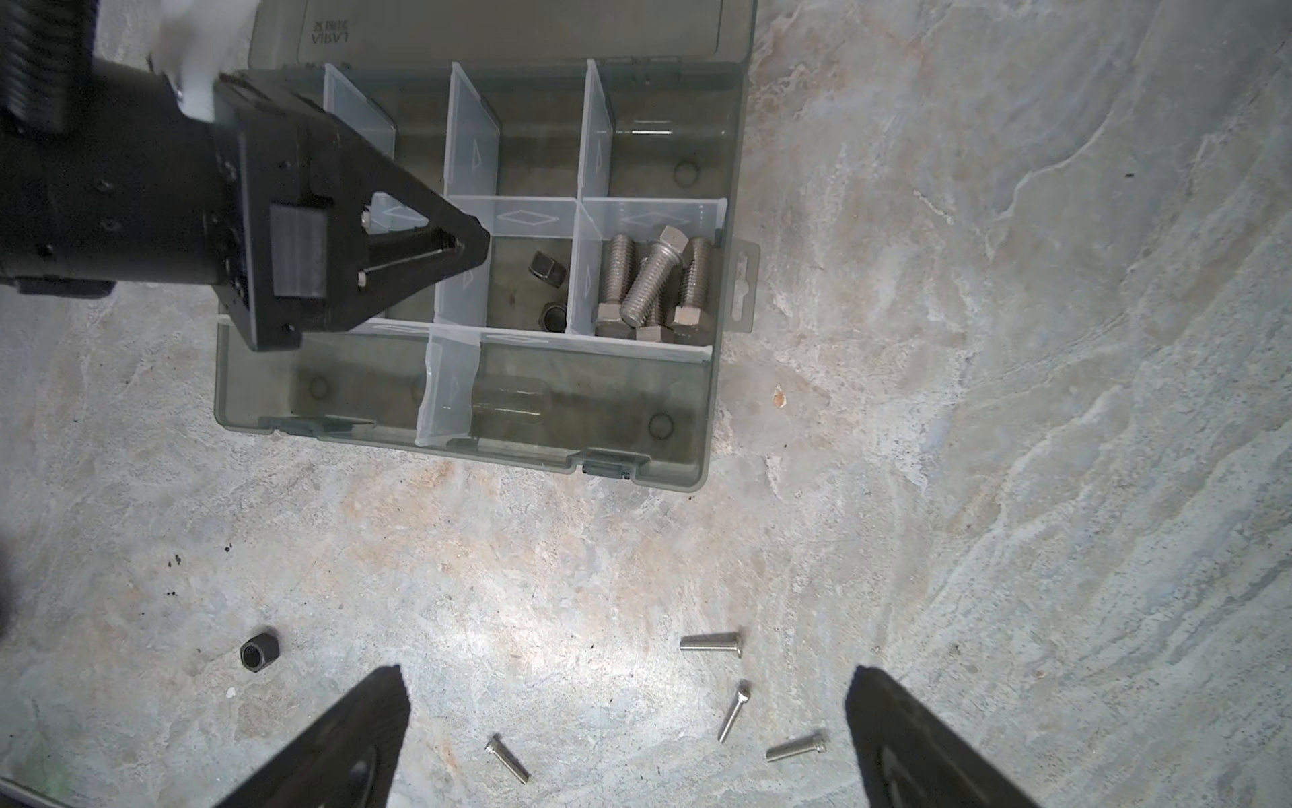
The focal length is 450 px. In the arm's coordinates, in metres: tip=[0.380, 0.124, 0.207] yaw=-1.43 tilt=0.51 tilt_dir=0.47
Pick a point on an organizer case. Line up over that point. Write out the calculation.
Organizer case: pixel (671, 462)
Spot straight below the gripper: (673, 524)
Gap right in the image: about -0.001 m
Gap up in the image: about 0.035 m
Image right, in the arm's axes = (cos(yaw), sin(yaw)) = (cos(-1.43), sin(-1.43)) = (0.140, -0.990)
Image up, in the arm's axes = (-sin(yaw), cos(yaw)) = (0.990, 0.140)
Move = gap right * image right + gap up * image up = -0.001 * (0.140, -0.990) + 0.035 * (0.990, 0.140) = (0.035, 0.006) m
New position = tip + move = (0.380, 0.124) + (0.035, 0.006) = (0.415, 0.130) m
Length of the move = sqrt(0.035^2 + 0.006^2) = 0.036 m
Lined up before moving (within 0.02 m)? 0.036 >= 0.02, so no
